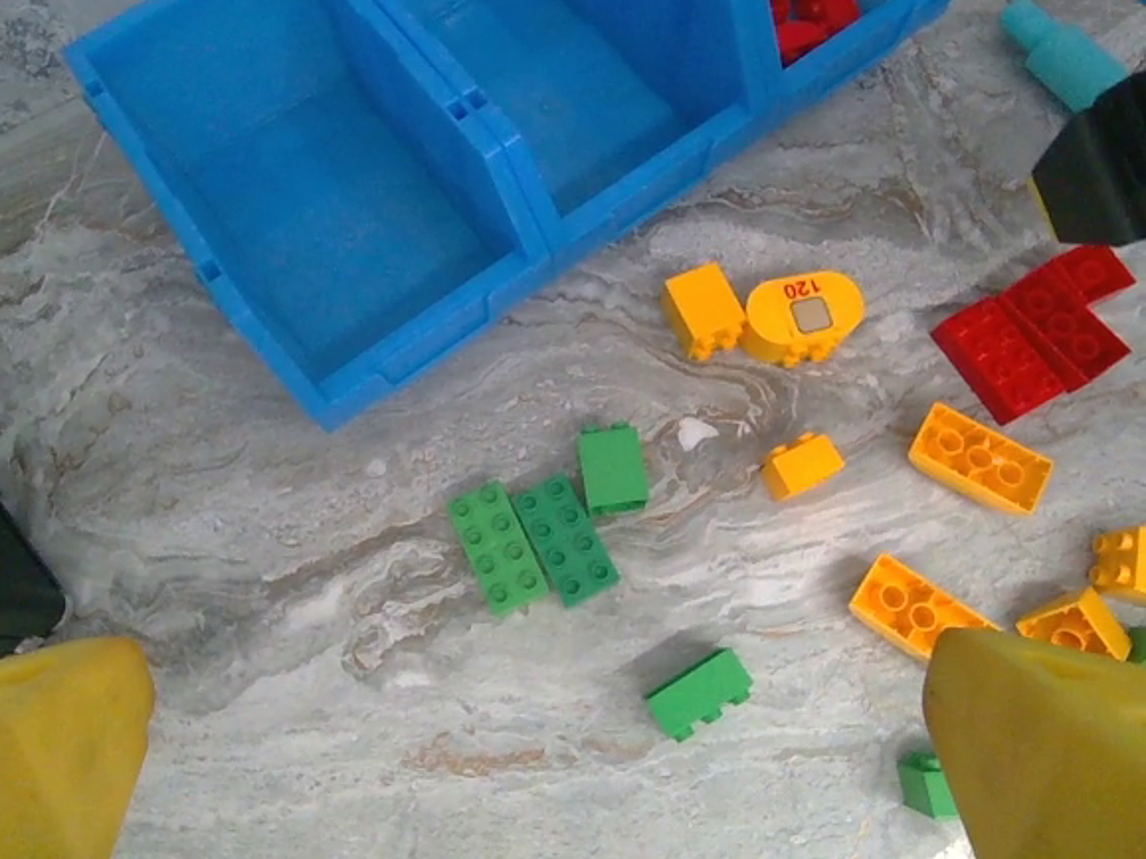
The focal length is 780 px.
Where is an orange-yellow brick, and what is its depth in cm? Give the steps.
Location: (897, 602)
Opposite edges: (901, 646), (940, 588)
Size in the image = √((940 - 901)² + (646 - 588)²) = 70 px
True size ≈ 3.4 cm
Depth = focal length · true size / size in the image = 780 · 3.4 / 70 = 37.9 cm
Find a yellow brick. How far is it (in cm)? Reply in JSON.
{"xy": [962, 454], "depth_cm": 40.3}
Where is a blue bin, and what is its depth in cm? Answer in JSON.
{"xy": [339, 185], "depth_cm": 50.1}
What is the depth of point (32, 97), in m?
0.55
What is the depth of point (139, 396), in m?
0.47
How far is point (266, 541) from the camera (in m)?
0.43
